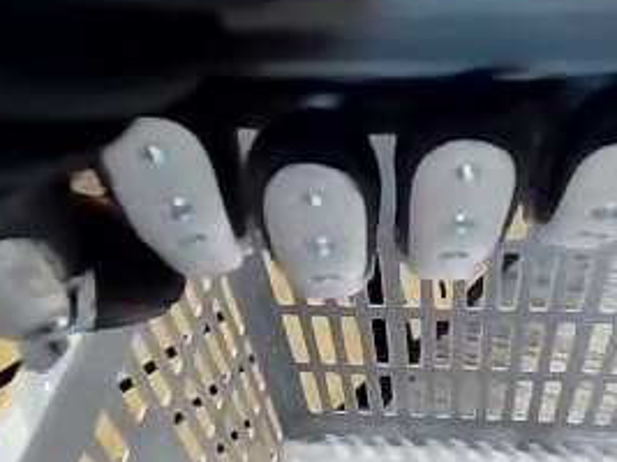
depth to point (509, 49): 77 mm
farther item, point (389, 349) vs point (165, 148): point (389, 349)
range to point (578, 31): 75 mm
camera depth of point (253, 185): 86 mm
d(point (165, 148), point (578, 31)): 46 mm
dist point (283, 38) to point (389, 349): 276 mm
